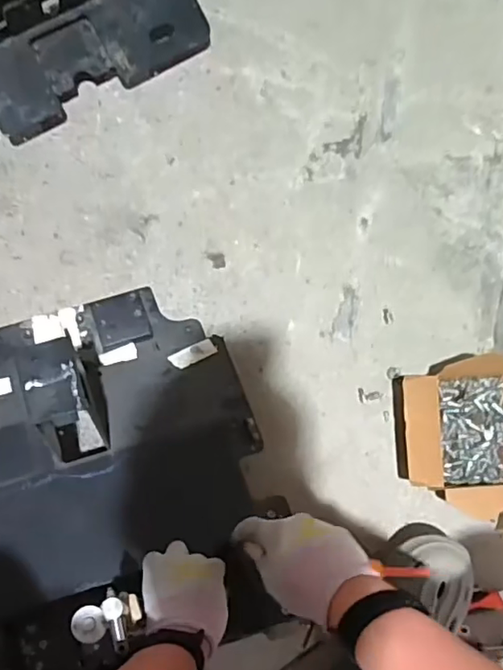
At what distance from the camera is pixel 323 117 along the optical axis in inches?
38.31

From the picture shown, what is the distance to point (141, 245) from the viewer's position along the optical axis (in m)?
0.87

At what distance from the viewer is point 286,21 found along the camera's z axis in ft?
3.31

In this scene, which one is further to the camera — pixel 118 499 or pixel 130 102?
pixel 130 102

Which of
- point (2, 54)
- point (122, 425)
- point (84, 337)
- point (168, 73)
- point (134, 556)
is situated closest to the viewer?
point (134, 556)

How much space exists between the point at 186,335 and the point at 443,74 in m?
0.57

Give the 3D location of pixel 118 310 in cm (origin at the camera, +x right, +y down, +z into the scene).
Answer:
(-18.9, -2.5, 80.3)

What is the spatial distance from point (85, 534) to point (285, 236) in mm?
526

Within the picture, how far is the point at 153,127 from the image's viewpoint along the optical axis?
937mm

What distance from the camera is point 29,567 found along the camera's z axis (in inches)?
22.64

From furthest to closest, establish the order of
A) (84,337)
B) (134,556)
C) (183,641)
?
(84,337)
(134,556)
(183,641)

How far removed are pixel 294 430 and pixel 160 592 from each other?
35.1cm

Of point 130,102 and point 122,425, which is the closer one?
point 122,425

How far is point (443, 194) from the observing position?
3.169 feet

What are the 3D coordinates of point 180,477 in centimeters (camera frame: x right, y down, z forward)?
(-8.5, 17.2, 63.7)

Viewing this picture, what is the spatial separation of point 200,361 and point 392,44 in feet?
1.96

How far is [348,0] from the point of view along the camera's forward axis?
103.1 centimetres

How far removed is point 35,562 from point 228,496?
0.24m

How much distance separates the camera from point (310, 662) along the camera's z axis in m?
0.70

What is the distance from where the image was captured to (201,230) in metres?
0.89

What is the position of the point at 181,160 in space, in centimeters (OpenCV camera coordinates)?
(-11.1, -24.1, 92.6)

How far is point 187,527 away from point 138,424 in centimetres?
14.6

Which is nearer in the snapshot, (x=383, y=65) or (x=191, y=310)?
(x=191, y=310)
